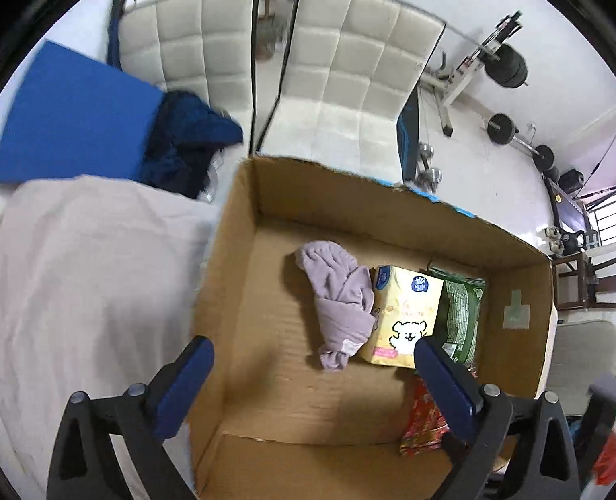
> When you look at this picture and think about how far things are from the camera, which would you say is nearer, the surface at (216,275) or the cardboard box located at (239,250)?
the surface at (216,275)
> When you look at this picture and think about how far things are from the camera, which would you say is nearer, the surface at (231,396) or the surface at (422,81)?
the surface at (231,396)
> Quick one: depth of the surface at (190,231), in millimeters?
245 millimetres
